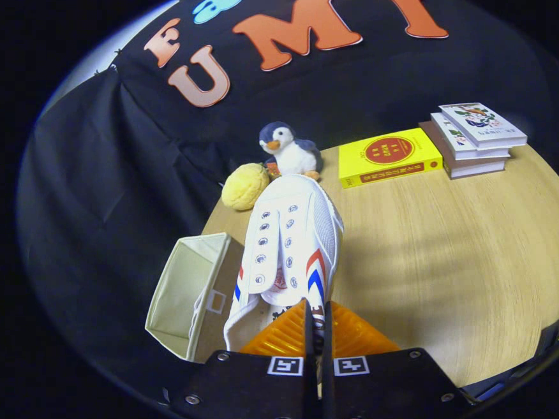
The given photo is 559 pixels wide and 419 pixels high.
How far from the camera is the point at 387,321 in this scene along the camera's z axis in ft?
0.79

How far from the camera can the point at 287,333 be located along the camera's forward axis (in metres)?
0.09

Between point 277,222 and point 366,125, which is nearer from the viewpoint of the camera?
point 277,222

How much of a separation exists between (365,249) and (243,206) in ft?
1.32

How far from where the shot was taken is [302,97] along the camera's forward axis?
0.63m

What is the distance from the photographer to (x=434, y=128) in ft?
1.41

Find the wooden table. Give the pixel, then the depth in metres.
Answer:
[464,259], 0.227 metres

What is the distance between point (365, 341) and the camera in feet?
0.25

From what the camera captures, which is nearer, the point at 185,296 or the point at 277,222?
the point at 277,222

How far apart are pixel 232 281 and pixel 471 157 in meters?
0.55

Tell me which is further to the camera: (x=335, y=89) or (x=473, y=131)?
(x=335, y=89)

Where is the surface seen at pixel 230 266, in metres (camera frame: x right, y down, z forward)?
(-0.082, 0.104, 0.323)

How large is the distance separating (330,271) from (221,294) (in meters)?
0.22

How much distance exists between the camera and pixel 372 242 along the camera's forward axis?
1.175ft

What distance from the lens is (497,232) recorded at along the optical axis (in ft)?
0.69

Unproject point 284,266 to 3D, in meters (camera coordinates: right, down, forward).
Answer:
(0.003, 0.048, 0.148)

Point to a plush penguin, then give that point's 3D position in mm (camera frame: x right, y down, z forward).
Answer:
(289,150), at (22, -186, 554)

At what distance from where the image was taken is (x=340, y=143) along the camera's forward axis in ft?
2.42

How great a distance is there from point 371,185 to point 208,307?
17.41 inches

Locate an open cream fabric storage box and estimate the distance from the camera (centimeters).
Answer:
(184,291), 41.3 centimeters
